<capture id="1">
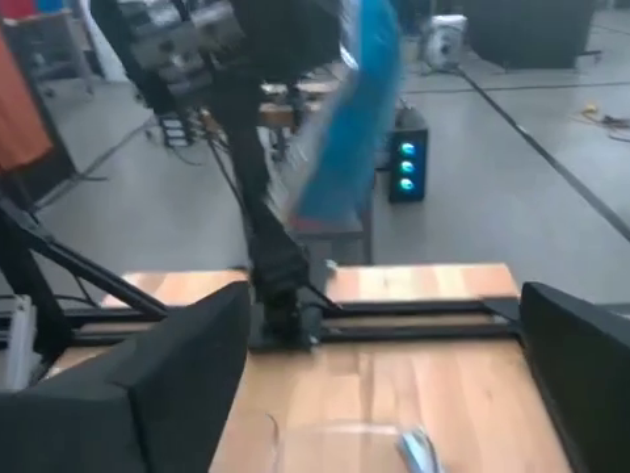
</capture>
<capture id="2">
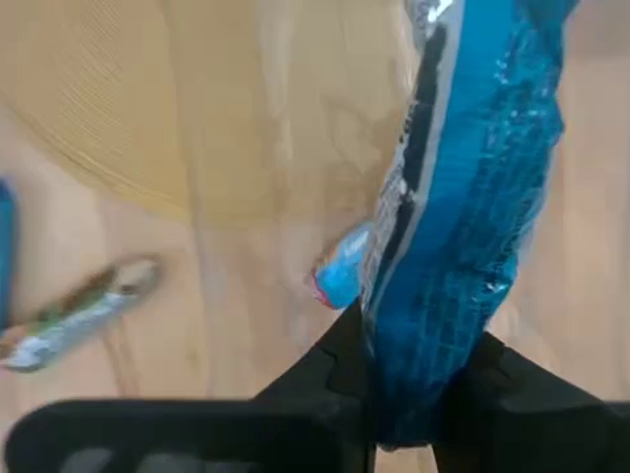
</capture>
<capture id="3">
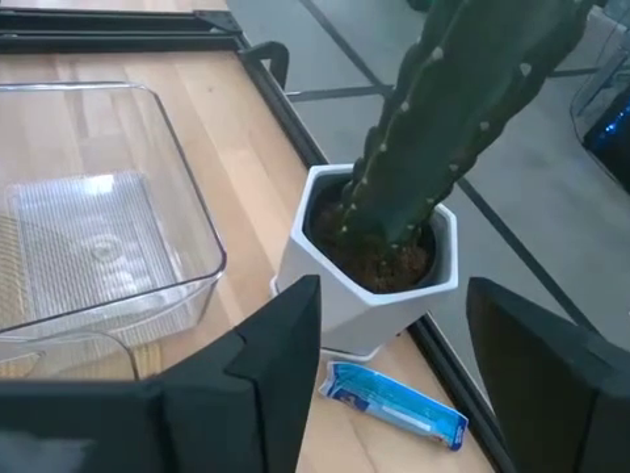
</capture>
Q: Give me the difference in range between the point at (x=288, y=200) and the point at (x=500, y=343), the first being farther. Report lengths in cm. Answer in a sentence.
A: In this image, the point at (x=288, y=200) is behind the point at (x=500, y=343) by roughly 43 cm.
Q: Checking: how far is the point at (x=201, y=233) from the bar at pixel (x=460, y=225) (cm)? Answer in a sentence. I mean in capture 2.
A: The point at (x=201, y=233) and the bar at pixel (x=460, y=225) sit about 23 cm from each other.
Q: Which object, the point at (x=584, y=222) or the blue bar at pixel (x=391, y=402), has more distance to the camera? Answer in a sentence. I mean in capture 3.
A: Between the blue bar at pixel (x=391, y=402) and the point at (x=584, y=222), the one that lies farther from the camera is the point at (x=584, y=222).
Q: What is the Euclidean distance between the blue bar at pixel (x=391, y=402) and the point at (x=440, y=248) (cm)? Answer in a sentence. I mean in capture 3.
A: The real-world distance between the blue bar at pixel (x=391, y=402) and the point at (x=440, y=248) is approximately 14 cm.
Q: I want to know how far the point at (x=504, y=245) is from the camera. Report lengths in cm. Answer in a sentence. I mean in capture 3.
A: Seen from the camera, the point at (x=504, y=245) lies at a depth of 180 cm.
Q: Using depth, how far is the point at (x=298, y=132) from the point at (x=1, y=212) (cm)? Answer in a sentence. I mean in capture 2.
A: The distance of the point at (x=298, y=132) from the point at (x=1, y=212) is about 19 cm.
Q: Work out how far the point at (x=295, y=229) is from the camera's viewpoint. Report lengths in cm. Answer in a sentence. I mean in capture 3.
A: The z-distance from the camera to the point at (x=295, y=229) is 30 cm.
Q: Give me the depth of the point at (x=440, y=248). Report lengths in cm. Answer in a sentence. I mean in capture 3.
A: The distance between the camera and the point at (x=440, y=248) comes out to 34 cm.
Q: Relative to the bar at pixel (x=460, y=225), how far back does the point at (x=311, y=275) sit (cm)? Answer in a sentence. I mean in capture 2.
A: The point at (x=311, y=275) is farther from the camera than the bar at pixel (x=460, y=225) by 20 cm.
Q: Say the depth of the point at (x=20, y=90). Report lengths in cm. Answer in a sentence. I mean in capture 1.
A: The distance between the camera and the point at (x=20, y=90) comes out to 301 cm.
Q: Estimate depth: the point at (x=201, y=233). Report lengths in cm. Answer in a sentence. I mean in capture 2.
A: The picture puts the point at (x=201, y=233) at a depth of 27 cm.
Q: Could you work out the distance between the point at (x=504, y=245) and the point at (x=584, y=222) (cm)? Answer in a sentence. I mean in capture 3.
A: The point at (x=584, y=222) lies at a distance from the point at (x=504, y=245) of about 59 cm.
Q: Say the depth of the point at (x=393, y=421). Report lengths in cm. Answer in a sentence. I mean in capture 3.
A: From where the picture was taken, the point at (x=393, y=421) is about 36 cm away.
